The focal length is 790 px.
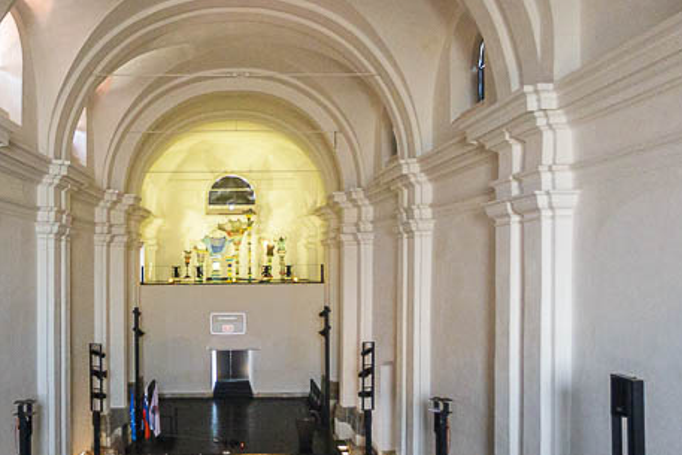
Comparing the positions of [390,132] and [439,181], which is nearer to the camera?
[439,181]

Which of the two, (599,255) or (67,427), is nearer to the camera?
(599,255)

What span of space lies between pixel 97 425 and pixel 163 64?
8.04 meters

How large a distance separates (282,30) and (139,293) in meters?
12.1

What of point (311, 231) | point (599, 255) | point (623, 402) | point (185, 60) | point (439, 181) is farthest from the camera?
point (311, 231)

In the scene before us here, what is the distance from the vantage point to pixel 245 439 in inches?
796

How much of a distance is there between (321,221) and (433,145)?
12.9 m

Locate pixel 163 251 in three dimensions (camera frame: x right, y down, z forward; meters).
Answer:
(-6.37, 0.86, 27.86)

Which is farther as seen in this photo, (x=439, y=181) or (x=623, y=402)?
(x=439, y=181)

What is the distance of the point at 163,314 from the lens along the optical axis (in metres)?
25.3

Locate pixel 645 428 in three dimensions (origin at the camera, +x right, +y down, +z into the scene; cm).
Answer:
(238, 159, 673)

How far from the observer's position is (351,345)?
20.7 m

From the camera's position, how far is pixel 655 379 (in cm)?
661

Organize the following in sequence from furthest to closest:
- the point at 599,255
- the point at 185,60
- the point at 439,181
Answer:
1. the point at 185,60
2. the point at 439,181
3. the point at 599,255

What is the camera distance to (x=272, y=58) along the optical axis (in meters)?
18.6

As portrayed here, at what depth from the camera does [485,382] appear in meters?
10.8

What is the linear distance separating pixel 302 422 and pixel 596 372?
12599 mm

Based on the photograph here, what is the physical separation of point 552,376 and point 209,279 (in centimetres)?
2007

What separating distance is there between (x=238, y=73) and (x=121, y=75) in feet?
10.8

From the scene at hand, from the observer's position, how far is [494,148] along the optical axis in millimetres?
9344

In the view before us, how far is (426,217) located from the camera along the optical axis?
13.6 m

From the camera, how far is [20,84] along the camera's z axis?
11.4 metres

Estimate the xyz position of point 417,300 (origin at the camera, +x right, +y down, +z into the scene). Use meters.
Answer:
(1.23, 1.21, 13.57)
